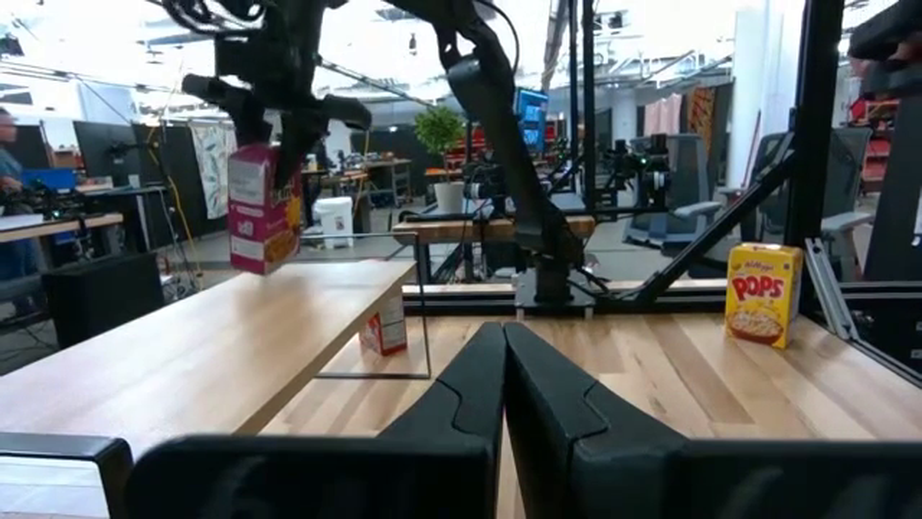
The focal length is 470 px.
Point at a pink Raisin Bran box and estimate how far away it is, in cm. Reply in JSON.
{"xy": [264, 203], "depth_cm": 45.2}
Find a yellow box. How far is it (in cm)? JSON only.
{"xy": [764, 268], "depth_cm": 59.0}
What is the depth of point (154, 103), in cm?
469.7
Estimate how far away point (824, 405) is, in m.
0.462
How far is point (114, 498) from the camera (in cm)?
15.2
